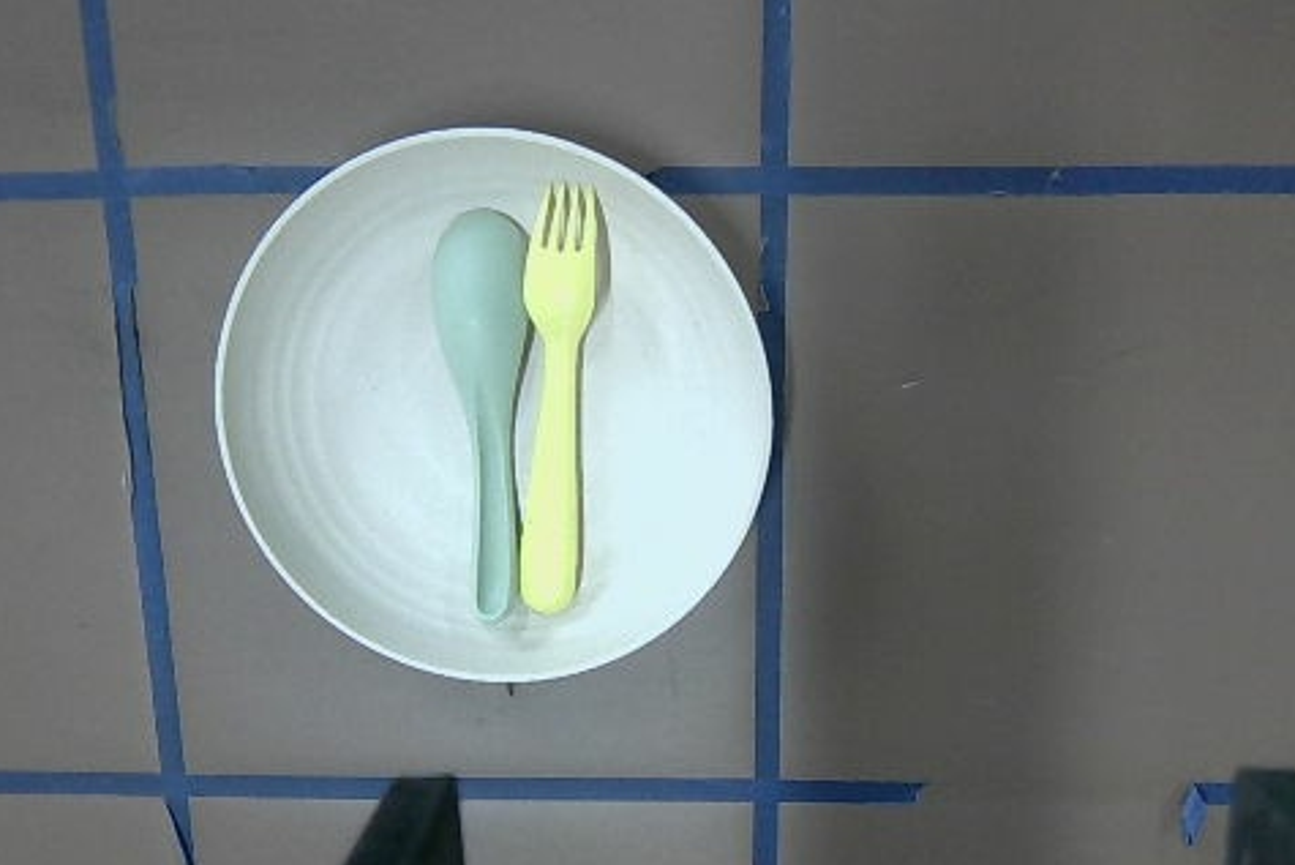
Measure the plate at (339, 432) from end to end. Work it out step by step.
Physical size ≈ 19.6 cm
Opposite edges: (216, 406), (770, 406)
Size in pixels = 770 - 216 = 554 px
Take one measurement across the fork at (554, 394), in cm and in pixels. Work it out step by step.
Physical size ≈ 15.6 cm
Opposite edges: (537, 611), (572, 184)
Size in pixels = √((572 - 537)² + (611 - 184)²) = 428 px
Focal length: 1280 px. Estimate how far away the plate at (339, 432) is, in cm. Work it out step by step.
Distance from the camera = focal length · physical size / size in pixels = 1280 · 19.6 / 554 = 45.3 cm
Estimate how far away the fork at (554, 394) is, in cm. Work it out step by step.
Distance from the camera = focal length · physical size / size in pixels = 1280 · 15.6 / 428 = 46.7 cm
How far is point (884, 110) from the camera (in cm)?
44.9
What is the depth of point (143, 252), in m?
0.466
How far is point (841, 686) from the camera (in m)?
0.499
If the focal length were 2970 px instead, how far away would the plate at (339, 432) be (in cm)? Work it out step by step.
Distance from the camera = focal length · physical size / size in pixels = 2970 · 19.6 / 554 = 105.1 cm
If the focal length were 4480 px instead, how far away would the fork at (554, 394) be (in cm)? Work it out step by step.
Distance from the camera = focal length · physical size / size in pixels = 4480 · 15.6 / 428 = 163.3 cm
